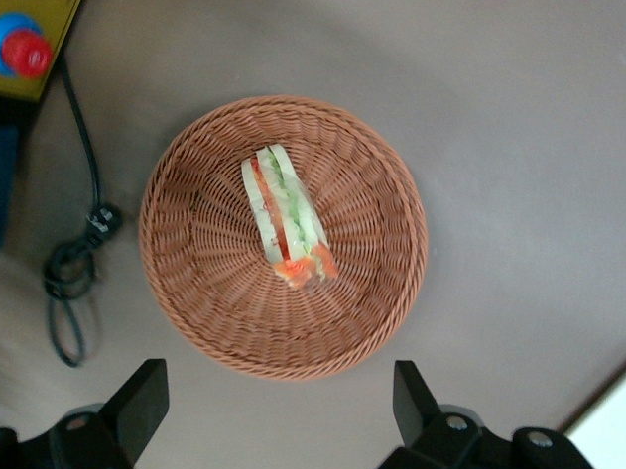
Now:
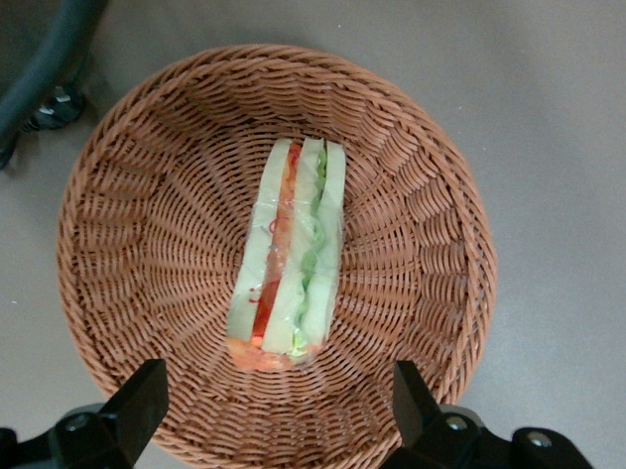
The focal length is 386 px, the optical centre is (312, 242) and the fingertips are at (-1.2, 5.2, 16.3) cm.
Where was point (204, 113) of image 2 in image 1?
[192, 173]
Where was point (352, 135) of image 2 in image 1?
[281, 134]
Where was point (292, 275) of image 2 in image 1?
[287, 221]
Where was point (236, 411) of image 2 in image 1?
[280, 339]
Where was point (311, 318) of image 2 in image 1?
[308, 235]
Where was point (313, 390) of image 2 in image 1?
[332, 314]
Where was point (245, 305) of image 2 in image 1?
[272, 248]
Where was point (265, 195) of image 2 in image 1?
[252, 194]
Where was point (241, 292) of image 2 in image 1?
[267, 243]
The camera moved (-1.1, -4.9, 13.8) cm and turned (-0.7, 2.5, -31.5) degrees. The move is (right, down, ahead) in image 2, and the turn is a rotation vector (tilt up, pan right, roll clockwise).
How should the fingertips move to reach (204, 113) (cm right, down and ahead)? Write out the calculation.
In image 1: (192, 173)
Lens distortion: small
Without the rotation = (192, 173) rotated by (0.7, -2.5, 31.5) degrees = (230, 110)
Shift in x = 230 - 204 = 26 px
Pixels from centre = 230 - 312 = -82 px
Depth = (focal length · move right - pixels from centre · move ahead) / shift = (386 · (-1.1) - (-82) · 13.8) / 26 = (-424.6 - (-1131.6)) / 26 = 707 / 26 = 27.2 cm
Right of the camera = (x - centre x) · depth / focal length = (204 - 312) · 27.2 / 386 = -7.6 cm
Down from the camera = (y - centre y) · depth / focal length = (113 - 242) · 27.2 / 386 = -9.1 cm
From the fingertips = (right, down, depth) - fingertips = (-7.6, -9.1, 27.2) - (-1.2, 5.2, 16.3) = (-6.4, -14.3, 10.9) cm
If I closed now, would that point be between the fingertips? no
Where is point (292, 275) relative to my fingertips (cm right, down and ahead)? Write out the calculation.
In image 1: (287, 221)
Lens distortion: small
Without the rotation = (287, 221) rotated by (0.7, -2.5, 31.5) degrees = (287, 202)
Shift in y = 202 - 275 = -73 px
Pixels from centre = 202 - 242 = -40 px
Depth = (focal length · move down - pixels from centre · move ahead) / shift = (386 · (-4.9) - (-40) · 13.8) / (-73) = (-1891.4 - (-552)) / (-73) = -1339.4 / (-73) = 18.3 cm
Right of the camera = (x - centre x) · depth / focal length = (292 - 312) · 18.3 / 386 = -0.9 cm
Down from the camera = (y - centre y) · depth / focal length = (275 - 242) · 18.3 / 386 = 1.6 cm
From the fingertips = (right, down, depth) - fingertips = (-0.9, 1.6, 18.3) - (-1.2, 5.2, 16.3) = (0.3, -3.6, 2.0) cm
If I closed now, would that point be between the fingertips? no
